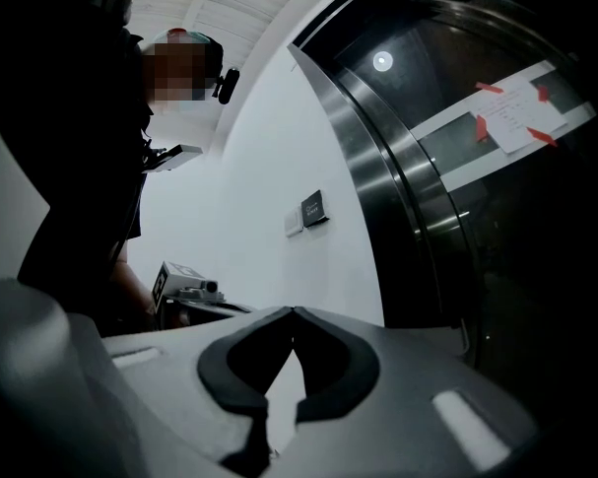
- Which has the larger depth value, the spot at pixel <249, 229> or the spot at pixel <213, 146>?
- the spot at pixel <213, 146>
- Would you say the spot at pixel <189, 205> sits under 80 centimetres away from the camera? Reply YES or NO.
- NO
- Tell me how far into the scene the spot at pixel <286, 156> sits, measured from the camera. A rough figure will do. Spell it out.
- fifty-nine centimetres
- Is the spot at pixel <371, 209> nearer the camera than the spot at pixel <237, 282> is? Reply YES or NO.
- YES
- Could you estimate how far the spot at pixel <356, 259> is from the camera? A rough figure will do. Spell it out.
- thirty-two centimetres
